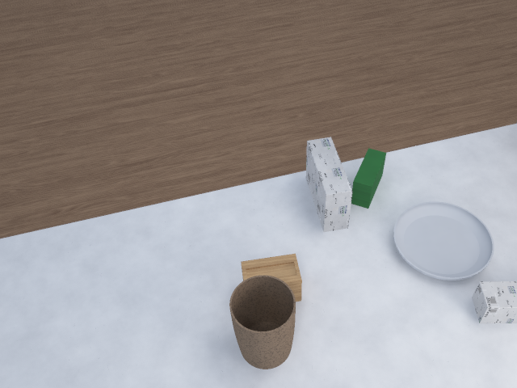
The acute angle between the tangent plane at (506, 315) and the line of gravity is 0°.
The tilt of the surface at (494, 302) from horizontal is 0°.
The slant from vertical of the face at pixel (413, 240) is 90°.
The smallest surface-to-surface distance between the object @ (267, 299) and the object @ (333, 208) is 0.200 meters.
